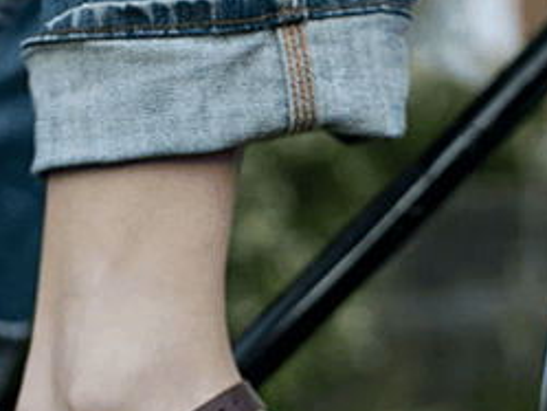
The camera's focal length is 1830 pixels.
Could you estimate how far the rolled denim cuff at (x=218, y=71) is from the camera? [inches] The camera is 30.0in from the rolled denim cuff at (x=218, y=71).
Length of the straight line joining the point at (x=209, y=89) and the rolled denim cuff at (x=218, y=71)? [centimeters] Somewhere around 0.8cm.
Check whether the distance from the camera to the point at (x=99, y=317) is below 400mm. no
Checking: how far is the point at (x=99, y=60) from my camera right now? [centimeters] Roughly 76.5cm from the viewpoint.
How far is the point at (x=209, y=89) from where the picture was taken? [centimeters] 76.1cm or so.
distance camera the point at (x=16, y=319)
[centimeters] Maybe 98.3cm.
